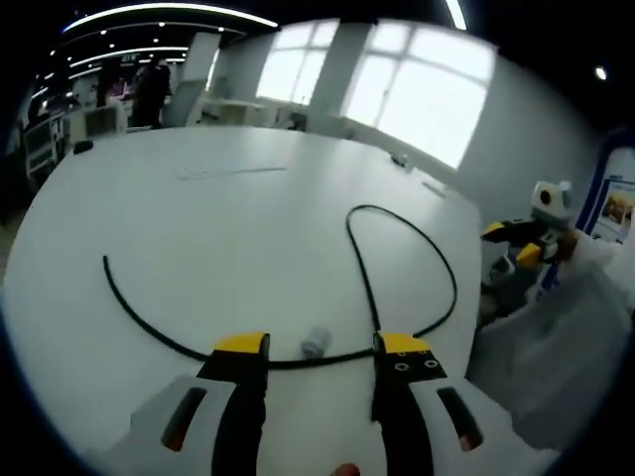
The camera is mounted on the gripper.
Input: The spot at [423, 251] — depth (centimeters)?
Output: 41.6 centimeters
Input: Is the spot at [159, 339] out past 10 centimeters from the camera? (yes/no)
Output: Yes
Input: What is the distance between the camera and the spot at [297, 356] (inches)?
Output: 6.8 inches
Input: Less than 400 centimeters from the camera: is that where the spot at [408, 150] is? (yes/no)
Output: Yes
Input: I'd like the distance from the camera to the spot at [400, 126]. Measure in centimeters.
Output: 209.0 centimeters
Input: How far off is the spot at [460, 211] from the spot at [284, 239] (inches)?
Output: 39.6 inches
